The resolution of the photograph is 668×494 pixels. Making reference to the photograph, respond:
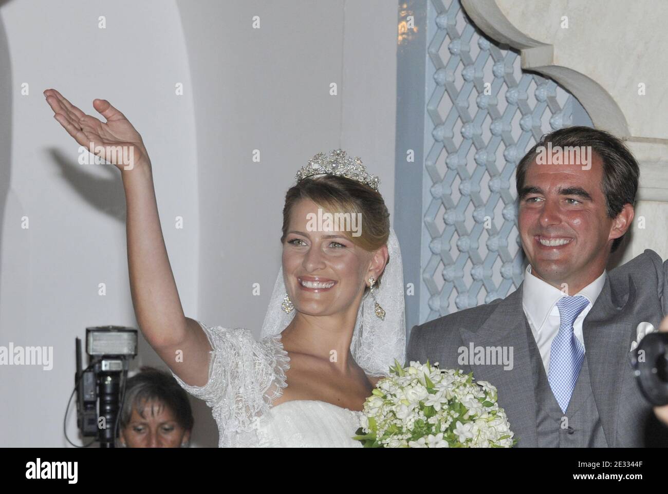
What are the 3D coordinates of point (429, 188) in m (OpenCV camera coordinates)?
(0.40, -0.25, 3.94)

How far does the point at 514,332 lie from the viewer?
8.61ft

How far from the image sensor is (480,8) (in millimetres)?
3316

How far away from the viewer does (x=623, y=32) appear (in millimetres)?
3197

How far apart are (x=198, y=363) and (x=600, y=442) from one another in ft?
3.48

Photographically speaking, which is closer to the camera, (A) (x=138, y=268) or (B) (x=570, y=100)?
(A) (x=138, y=268)

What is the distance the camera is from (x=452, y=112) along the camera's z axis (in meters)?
3.87

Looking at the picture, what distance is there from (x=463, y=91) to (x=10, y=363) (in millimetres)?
2251

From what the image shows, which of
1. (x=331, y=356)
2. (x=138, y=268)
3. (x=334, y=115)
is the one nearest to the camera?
(x=138, y=268)

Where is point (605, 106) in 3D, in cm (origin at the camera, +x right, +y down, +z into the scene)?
(95, -49, 324)

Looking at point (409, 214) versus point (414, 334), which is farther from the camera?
point (409, 214)

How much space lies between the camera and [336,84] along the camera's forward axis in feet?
13.8

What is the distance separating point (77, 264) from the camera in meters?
4.09

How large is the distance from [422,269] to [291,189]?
1.41 m

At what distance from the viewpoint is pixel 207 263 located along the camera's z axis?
439 cm

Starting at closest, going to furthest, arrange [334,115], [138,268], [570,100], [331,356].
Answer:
[138,268], [331,356], [570,100], [334,115]

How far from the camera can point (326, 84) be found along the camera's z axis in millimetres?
4211

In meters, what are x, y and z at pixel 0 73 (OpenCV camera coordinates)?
(-1.40, -0.73, 3.91)

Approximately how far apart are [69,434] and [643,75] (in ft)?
9.01

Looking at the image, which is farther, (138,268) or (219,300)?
(219,300)

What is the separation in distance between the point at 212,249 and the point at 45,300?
2.59 ft

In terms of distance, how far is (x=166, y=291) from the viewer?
201 cm

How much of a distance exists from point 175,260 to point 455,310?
4.44ft
